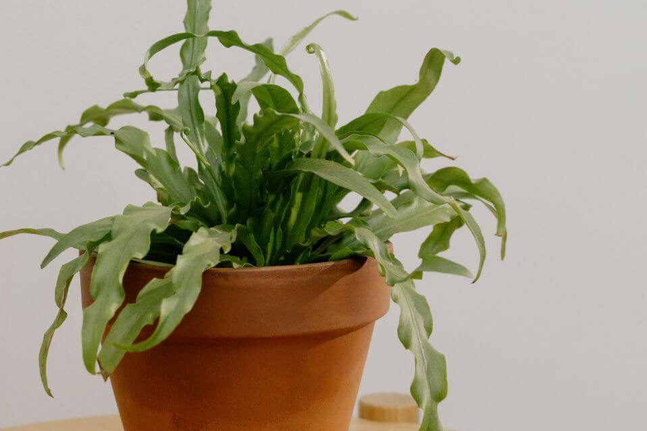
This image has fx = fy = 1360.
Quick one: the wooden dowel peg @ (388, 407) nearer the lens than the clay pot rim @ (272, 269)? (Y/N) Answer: N.
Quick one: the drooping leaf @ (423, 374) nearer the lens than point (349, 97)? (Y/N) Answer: Y.
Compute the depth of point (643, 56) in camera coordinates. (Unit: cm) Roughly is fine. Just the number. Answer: 120
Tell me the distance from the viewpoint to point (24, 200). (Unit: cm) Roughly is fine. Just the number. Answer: 119
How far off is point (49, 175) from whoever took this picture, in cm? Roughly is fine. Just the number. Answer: 120
